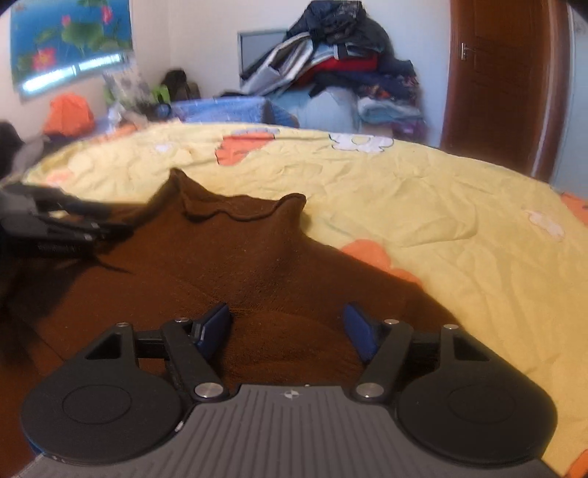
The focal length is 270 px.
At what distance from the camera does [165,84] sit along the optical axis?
2.188m

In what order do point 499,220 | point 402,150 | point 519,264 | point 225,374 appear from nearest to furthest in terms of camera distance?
1. point 225,374
2. point 519,264
3. point 499,220
4. point 402,150

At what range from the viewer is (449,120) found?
171.7 cm

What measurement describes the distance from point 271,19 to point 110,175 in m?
2.260

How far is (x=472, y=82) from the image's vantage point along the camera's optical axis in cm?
146.7

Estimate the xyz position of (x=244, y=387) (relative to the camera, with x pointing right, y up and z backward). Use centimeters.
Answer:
(-1.1, -3.4, -5.9)

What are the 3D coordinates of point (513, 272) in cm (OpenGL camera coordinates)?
(17.8, -2.1, -16.5)

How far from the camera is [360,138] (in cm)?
41.3

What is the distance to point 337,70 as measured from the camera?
143.6cm

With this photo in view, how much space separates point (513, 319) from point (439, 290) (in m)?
0.060

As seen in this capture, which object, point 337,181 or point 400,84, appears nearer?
point 337,181

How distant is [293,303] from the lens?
15.7 cm

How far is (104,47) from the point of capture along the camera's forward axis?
4.794ft

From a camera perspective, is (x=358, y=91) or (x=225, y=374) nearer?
(x=225, y=374)

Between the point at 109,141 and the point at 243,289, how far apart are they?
627 mm

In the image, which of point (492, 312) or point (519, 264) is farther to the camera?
point (519, 264)

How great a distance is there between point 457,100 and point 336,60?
1.034m

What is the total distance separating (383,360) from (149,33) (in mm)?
3103

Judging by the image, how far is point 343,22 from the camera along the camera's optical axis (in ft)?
4.199

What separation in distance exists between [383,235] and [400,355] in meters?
0.151

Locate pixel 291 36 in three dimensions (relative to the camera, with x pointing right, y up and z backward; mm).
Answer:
(4, 1401, -1440)

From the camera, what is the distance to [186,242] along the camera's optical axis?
21.0 cm

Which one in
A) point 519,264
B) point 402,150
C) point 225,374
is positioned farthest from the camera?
point 402,150
